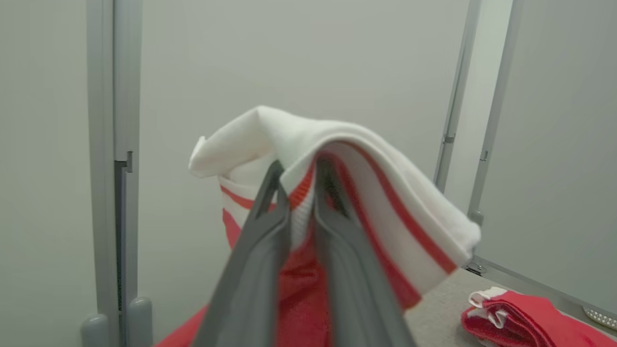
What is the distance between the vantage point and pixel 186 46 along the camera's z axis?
507 millimetres

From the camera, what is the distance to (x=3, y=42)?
0.359m

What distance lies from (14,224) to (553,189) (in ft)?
3.566

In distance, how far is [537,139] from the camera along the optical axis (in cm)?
83.6

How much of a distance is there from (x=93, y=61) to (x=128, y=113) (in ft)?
0.281

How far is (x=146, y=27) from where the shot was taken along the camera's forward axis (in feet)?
1.524

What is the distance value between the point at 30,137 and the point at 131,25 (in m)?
0.202

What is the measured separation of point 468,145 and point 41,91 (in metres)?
1.104

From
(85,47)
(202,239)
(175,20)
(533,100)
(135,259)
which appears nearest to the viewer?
(85,47)

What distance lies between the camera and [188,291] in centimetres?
64.8

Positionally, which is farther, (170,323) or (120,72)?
(170,323)

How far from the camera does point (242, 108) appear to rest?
601mm

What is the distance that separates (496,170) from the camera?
3.027 feet

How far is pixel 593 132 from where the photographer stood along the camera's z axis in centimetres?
74.4

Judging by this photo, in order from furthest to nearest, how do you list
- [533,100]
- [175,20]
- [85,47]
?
[533,100] > [175,20] > [85,47]

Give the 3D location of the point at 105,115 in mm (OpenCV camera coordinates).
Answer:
(-294, -84, 465)

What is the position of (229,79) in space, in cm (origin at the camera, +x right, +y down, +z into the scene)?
(-13.9, -16.8, 56.7)

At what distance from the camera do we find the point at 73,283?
1.607 feet

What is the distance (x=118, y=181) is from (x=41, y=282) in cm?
16.9

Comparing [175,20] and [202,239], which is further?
[202,239]

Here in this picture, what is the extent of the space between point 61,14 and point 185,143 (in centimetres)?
24.9

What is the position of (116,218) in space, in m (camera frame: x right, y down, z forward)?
(-0.302, 0.071, 0.518)

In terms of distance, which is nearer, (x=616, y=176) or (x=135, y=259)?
(x=135, y=259)
